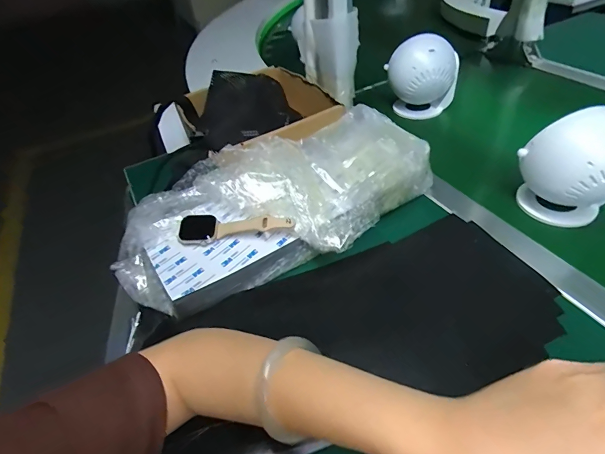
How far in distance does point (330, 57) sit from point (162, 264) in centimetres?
40.2

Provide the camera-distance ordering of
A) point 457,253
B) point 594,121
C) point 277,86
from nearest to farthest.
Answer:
point 594,121, point 457,253, point 277,86

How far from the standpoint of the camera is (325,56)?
1.944ft

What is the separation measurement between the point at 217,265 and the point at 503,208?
0.845 metres

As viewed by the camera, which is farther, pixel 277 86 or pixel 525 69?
pixel 525 69

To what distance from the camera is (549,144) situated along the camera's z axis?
1.297 feet

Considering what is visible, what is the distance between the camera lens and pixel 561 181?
0.396 meters

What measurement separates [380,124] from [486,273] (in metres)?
0.229

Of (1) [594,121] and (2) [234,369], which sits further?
(1) [594,121]

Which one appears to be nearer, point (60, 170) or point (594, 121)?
point (594, 121)

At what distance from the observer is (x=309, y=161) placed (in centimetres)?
46.8

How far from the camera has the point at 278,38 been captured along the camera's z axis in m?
1.082

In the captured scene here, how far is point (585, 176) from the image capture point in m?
0.376

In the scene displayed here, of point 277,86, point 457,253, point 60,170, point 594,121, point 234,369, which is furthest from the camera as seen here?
point 60,170

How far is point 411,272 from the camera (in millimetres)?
460

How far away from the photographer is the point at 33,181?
31.29 inches

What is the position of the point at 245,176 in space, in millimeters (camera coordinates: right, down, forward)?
(-67, -60, 442)

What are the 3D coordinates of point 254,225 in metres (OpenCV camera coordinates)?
(-0.053, -0.001, 0.409)

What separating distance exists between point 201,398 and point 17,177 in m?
0.796

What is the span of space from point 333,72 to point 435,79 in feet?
0.555

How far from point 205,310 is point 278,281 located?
8.4cm

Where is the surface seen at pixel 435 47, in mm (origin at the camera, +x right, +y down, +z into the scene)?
(207, -280, 583)

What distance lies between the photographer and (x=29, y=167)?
2.527 ft
